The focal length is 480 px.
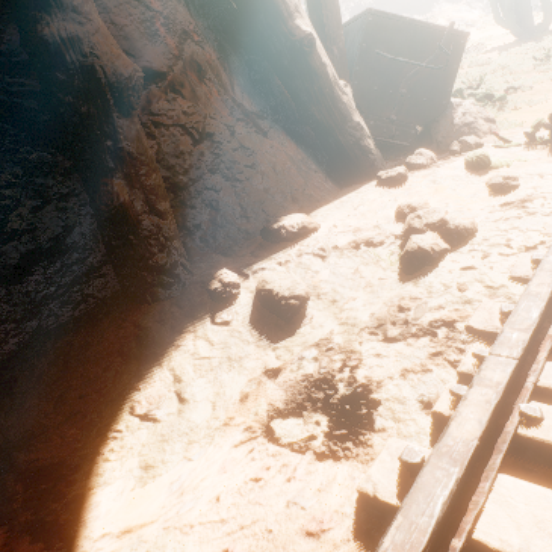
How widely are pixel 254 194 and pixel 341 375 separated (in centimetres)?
162

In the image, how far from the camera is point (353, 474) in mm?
1483

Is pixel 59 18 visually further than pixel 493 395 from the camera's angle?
Yes

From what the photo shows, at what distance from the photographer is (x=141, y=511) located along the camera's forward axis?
5.32ft

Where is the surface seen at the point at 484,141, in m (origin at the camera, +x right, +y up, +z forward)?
(1.91, 1.25, 4.31)

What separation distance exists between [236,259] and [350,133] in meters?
1.54

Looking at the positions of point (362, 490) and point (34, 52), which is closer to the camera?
point (362, 490)

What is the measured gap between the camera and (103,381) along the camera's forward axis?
7.37ft

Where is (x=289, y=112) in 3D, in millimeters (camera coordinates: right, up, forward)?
(109, 1319, 3741)

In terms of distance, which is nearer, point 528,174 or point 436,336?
point 436,336

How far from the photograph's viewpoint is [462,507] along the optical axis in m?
1.20

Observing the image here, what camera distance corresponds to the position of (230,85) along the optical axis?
10.3 ft

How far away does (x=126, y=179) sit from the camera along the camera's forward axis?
7.69ft

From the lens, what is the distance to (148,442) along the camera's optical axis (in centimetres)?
192

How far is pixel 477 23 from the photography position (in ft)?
103

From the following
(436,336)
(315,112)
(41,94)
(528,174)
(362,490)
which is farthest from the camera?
(315,112)

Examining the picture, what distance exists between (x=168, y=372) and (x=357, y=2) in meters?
53.7

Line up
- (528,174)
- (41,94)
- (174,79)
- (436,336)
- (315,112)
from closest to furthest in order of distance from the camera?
1. (436,336)
2. (41,94)
3. (174,79)
4. (528,174)
5. (315,112)

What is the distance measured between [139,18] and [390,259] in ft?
6.43

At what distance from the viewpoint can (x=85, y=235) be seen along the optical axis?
2.70 m

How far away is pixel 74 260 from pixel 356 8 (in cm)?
5261

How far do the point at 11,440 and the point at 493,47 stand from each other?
79.6 ft

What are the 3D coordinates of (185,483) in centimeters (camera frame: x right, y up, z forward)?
(-29, -66, 167)
